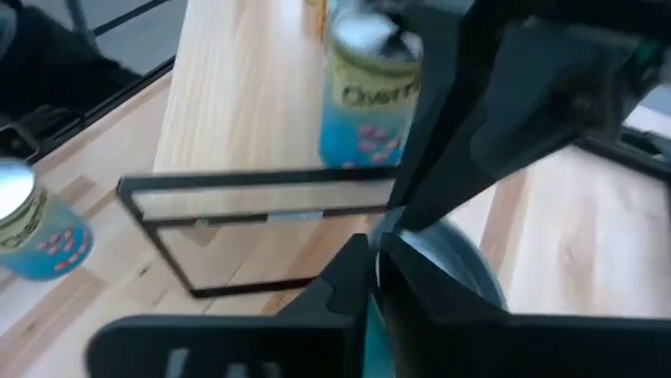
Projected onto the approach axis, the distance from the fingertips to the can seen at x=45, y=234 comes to 6 inches.
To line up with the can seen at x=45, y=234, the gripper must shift left.
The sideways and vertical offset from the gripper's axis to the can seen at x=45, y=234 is 10 inches left and 3 inches down.
